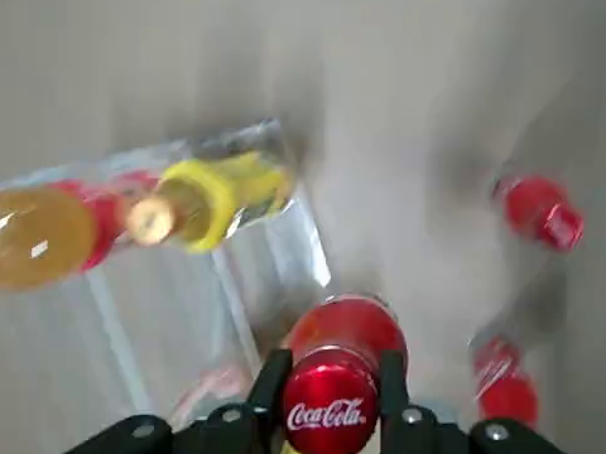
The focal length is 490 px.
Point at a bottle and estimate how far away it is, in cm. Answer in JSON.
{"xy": [202, 201], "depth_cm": 33.8}
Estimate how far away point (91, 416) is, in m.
0.63
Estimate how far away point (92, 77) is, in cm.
54.1
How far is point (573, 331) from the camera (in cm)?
51.4
